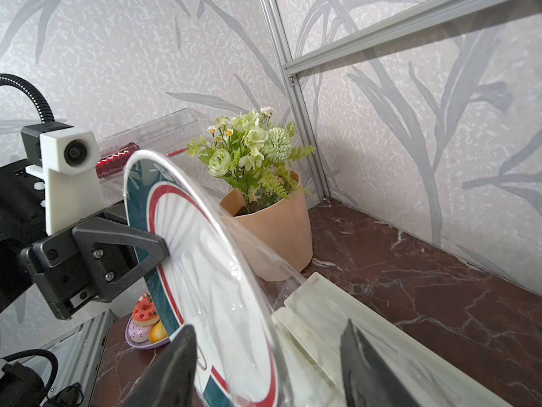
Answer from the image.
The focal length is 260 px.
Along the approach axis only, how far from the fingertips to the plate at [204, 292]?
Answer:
56 mm
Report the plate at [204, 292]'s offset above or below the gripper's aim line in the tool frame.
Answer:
40 mm down
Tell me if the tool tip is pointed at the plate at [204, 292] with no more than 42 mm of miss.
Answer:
no
